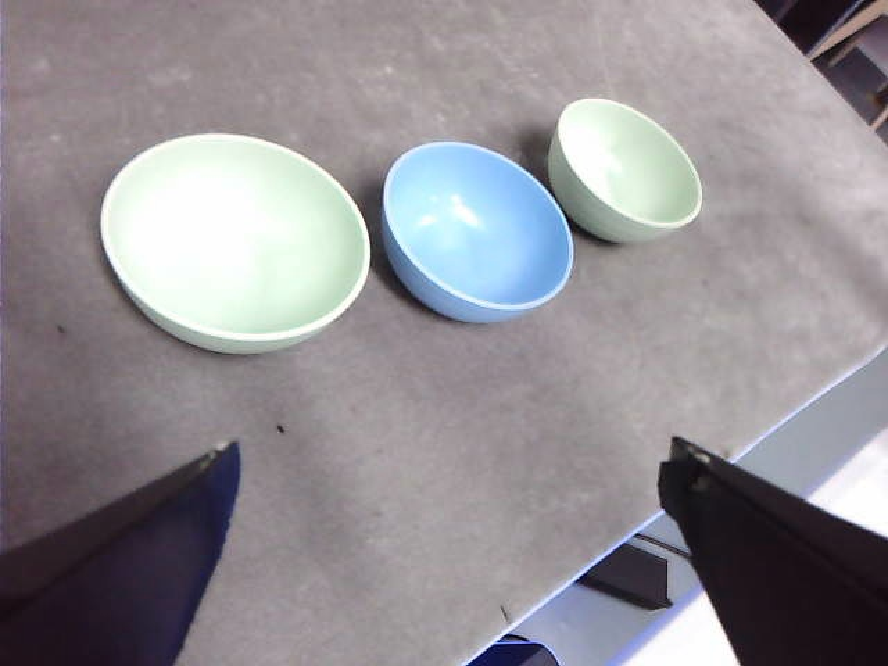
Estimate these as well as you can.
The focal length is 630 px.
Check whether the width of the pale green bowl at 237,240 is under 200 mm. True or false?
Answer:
True
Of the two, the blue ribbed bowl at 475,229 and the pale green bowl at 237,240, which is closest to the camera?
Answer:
The pale green bowl
